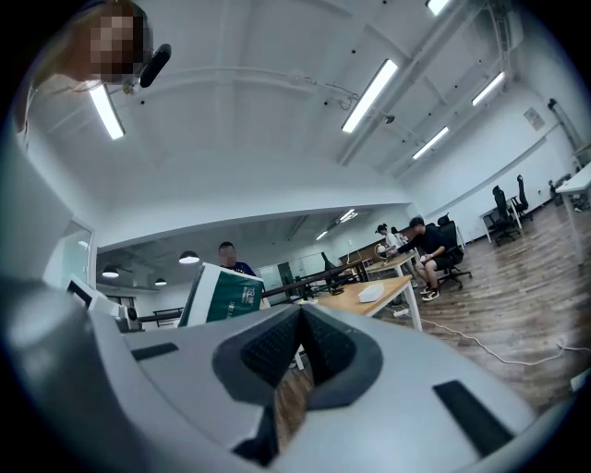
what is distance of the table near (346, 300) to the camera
1.10 meters.
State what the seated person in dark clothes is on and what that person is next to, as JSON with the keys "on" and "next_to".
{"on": "black office chair", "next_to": "table"}
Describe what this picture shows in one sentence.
A fisheye view over a gripper with dark fingertips shows a bright, white-walled office with wooden-topped tables, black chairs, a wood-look floor and several people.
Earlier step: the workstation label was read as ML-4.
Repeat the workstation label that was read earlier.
ML-4
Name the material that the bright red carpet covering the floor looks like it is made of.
No red carpet; the floor is brown wood-look.
